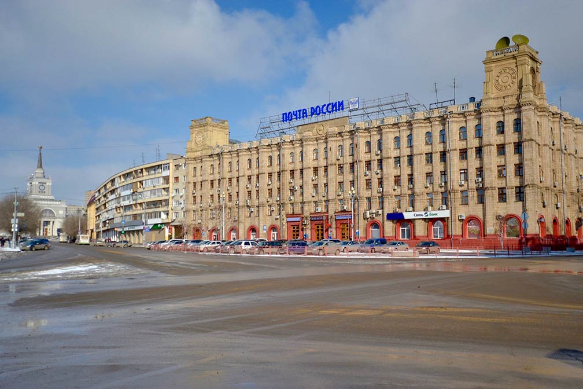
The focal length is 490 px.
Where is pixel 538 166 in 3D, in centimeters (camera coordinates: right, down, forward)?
(2695, -306, 5400)

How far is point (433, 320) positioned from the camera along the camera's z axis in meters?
10.2

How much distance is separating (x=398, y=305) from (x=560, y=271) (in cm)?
1611

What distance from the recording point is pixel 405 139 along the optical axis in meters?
63.0

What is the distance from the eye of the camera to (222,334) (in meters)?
8.95

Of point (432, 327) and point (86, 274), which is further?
point (86, 274)

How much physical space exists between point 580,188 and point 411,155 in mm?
22069

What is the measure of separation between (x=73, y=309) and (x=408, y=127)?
55665 mm

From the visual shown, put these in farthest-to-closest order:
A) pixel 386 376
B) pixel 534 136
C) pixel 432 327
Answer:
pixel 534 136 → pixel 432 327 → pixel 386 376

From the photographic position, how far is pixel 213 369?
6.60 metres

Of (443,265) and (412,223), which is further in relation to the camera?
(412,223)

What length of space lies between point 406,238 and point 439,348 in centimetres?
5631

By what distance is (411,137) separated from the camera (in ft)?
206

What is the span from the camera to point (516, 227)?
53969 millimetres

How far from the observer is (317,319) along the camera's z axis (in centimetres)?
1049

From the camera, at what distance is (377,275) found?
22453mm

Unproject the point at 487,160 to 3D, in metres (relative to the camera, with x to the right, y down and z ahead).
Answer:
(22.23, -3.84, 56.12)

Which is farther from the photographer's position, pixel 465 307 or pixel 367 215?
pixel 367 215

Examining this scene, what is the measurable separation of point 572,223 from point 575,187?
4568 millimetres

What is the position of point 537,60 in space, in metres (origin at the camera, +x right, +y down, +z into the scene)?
(27.93, -15.19, 56.09)

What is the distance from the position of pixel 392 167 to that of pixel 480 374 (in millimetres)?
59451

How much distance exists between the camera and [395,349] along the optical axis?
25.1ft

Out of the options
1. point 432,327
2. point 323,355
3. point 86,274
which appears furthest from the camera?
point 86,274
